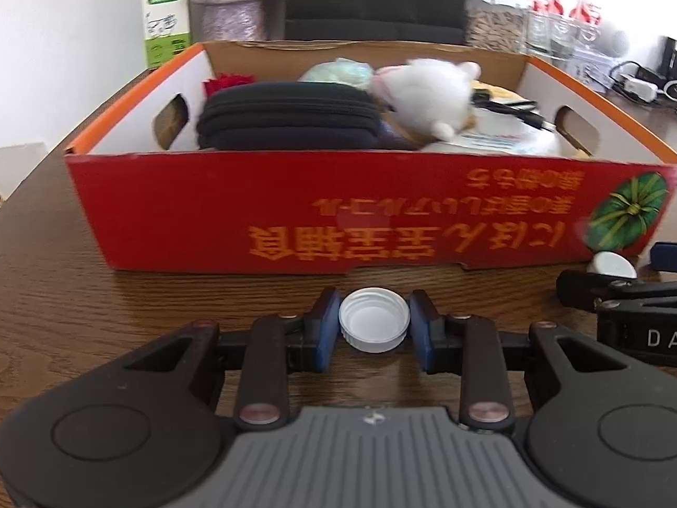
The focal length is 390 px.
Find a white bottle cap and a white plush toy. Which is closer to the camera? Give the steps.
White bottle cap: pixel (374, 316), depth: about 14.8 cm
White plush toy: pixel (429, 93), depth: about 21.7 cm
Comparison: 14.8 < 21.7
Closer to the camera: white bottle cap
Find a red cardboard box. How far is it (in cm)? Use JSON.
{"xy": [174, 208], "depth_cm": 15.2}
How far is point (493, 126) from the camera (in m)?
0.22
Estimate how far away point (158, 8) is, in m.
0.46
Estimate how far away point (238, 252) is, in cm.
17.1
